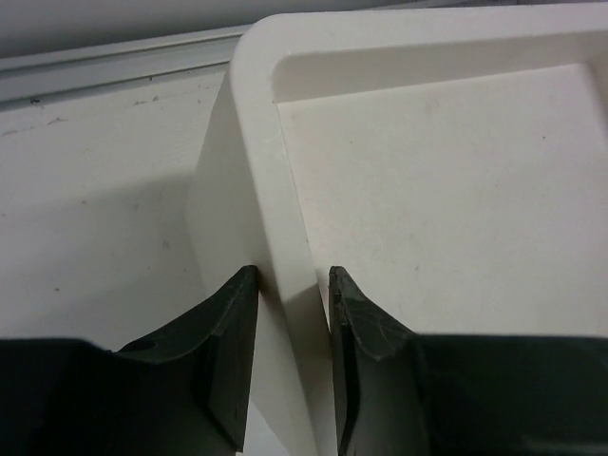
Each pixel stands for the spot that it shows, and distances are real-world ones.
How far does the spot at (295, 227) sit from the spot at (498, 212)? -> I get 0.141 meters.
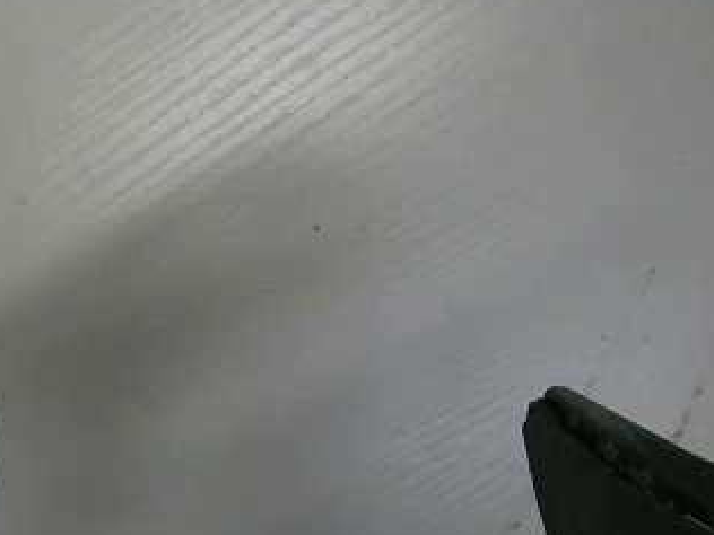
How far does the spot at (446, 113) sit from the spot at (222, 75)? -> I get 0.063 meters.
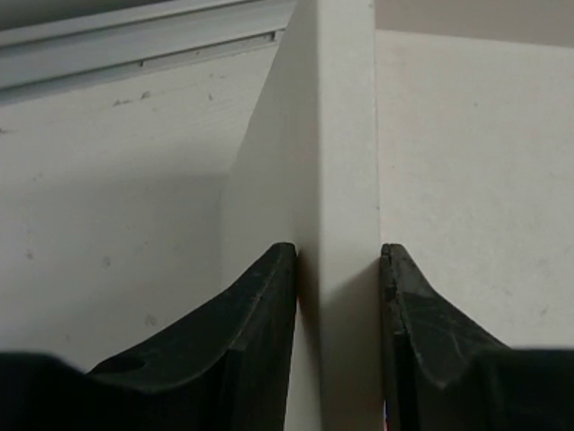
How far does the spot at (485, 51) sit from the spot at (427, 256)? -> I get 0.072 meters.
